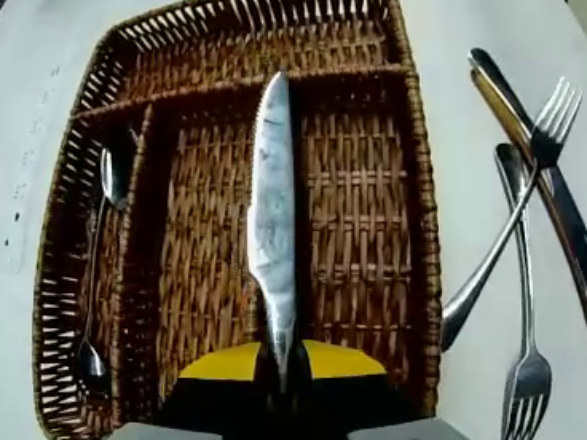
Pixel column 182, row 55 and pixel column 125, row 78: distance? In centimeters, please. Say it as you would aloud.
six centimetres

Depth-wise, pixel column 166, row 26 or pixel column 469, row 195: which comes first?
pixel column 469, row 195

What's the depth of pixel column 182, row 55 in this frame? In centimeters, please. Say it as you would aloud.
twenty-six centimetres

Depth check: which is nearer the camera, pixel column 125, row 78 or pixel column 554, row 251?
pixel column 554, row 251

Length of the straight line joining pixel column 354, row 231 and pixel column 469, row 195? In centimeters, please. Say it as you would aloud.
eight centimetres

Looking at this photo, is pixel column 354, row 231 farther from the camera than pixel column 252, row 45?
no

